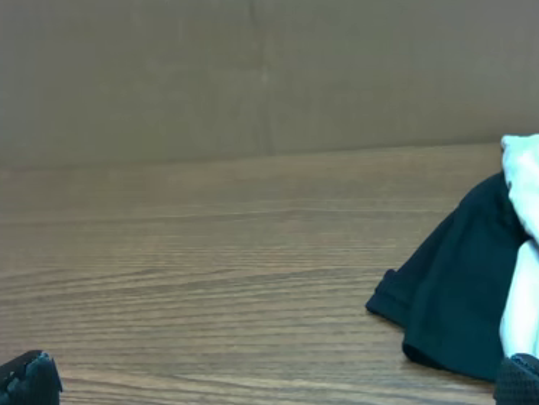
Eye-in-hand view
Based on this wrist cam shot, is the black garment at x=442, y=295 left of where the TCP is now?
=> nope
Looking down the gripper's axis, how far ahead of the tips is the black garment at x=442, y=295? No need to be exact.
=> 21 cm along the approach axis.
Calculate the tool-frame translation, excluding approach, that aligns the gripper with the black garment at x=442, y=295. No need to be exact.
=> You'd move 12 cm to the right and 13 cm down.
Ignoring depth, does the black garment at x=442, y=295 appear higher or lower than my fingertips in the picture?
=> The black garment at x=442, y=295 is higher in the picture.
